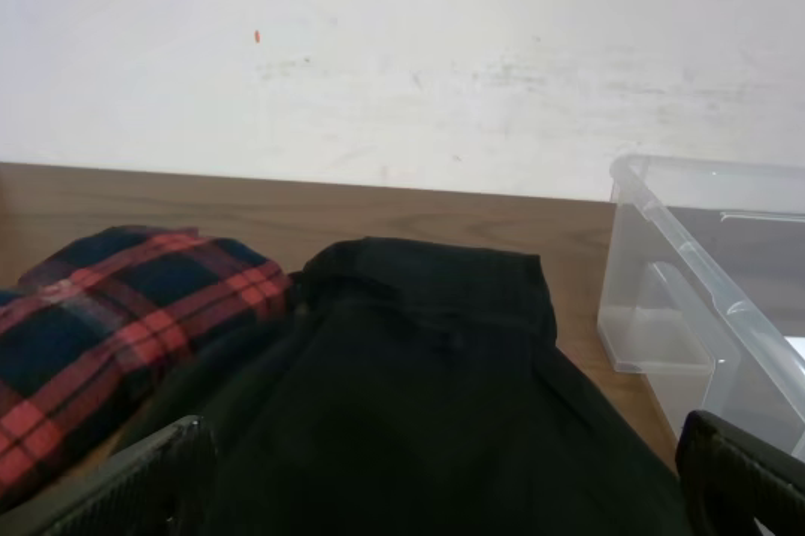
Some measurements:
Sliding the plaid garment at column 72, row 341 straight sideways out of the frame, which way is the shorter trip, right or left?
left

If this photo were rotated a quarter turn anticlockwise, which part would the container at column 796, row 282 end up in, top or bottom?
top

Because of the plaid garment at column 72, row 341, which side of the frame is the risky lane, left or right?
left

